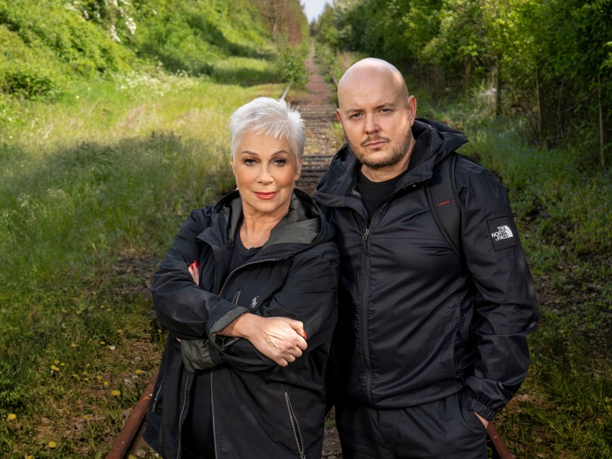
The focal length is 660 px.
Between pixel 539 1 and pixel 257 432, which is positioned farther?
pixel 539 1

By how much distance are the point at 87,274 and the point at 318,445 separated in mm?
4730

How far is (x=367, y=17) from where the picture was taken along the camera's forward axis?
131 feet

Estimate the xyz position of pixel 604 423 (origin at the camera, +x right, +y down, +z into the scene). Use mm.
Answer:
(1823, 1185, 3985)

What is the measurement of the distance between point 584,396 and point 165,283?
122 inches

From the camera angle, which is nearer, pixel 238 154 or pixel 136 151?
pixel 238 154

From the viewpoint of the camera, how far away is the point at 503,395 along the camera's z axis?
234 centimetres

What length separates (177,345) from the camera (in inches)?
98.1

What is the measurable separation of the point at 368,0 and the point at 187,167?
106ft

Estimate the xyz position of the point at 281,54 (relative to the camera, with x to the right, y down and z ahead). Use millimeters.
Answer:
(-1157, -8156, 30798)

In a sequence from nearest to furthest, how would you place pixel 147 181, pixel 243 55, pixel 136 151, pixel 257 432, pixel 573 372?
pixel 257 432 → pixel 573 372 → pixel 147 181 → pixel 136 151 → pixel 243 55

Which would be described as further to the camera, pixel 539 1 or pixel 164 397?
pixel 539 1

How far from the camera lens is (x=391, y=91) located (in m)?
2.53

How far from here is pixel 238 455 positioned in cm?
231

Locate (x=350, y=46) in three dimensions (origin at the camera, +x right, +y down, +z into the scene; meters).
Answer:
(3.14, -13.01, 46.69)

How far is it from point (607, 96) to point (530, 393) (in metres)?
5.42

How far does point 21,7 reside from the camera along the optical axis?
760 inches

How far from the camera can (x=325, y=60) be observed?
142 ft

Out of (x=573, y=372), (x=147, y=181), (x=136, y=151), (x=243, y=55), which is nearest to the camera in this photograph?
(x=573, y=372)

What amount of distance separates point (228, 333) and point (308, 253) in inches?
15.7

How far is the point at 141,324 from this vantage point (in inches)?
225

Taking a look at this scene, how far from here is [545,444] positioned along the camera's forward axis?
399cm

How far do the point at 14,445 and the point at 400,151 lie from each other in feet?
10.0
